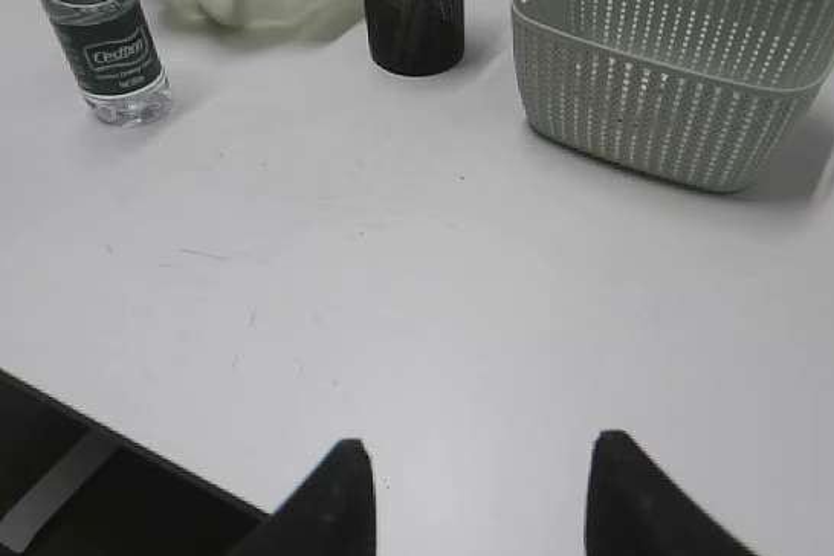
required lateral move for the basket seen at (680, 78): right
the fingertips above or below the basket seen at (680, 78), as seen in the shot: below
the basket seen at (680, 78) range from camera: 45.5 cm
